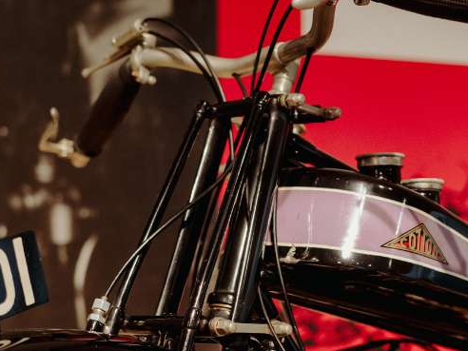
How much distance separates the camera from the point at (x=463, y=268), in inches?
36.6 inches

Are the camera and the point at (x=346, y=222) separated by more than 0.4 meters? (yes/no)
yes

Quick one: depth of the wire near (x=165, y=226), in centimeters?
76.4 centimeters

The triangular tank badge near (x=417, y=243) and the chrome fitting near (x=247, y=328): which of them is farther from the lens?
the triangular tank badge

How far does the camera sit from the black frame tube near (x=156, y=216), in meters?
0.829 meters

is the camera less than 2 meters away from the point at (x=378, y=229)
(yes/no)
yes

